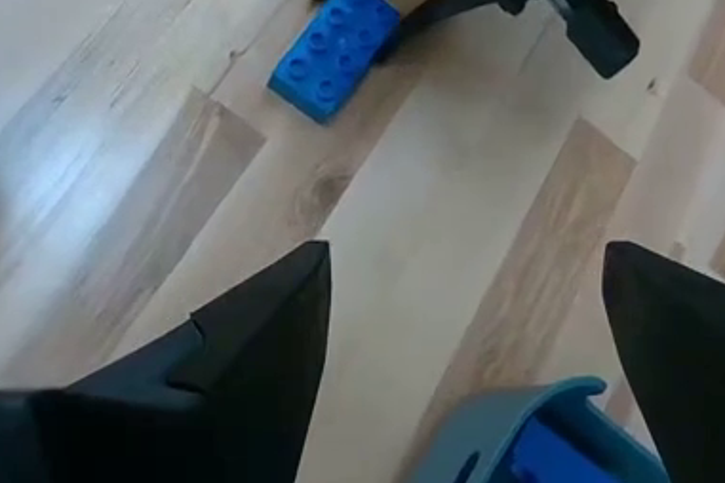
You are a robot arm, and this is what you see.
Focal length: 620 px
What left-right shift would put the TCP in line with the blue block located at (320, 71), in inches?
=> Best guess: 1.9 inches left.
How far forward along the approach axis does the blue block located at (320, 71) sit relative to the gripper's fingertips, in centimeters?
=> The blue block located at (320, 71): 18.3 centimeters.
